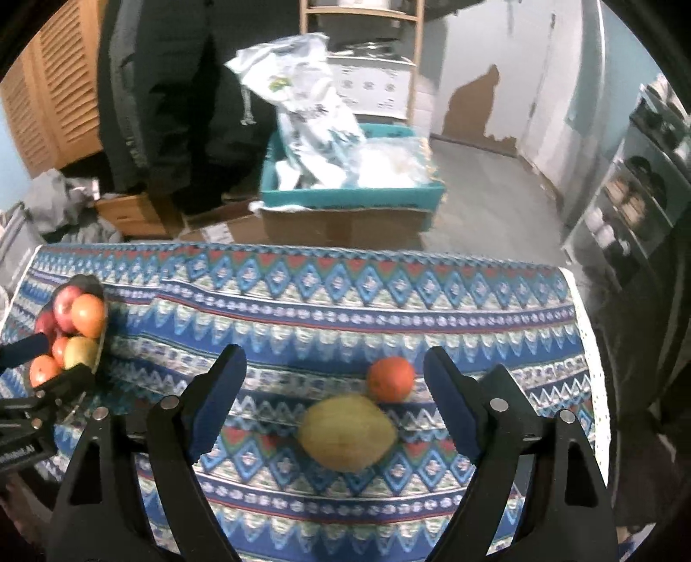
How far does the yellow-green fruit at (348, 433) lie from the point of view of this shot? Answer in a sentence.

That's 0.179 m.

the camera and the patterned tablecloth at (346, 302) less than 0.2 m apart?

no

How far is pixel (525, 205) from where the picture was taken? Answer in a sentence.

It's about 1.046 m away.

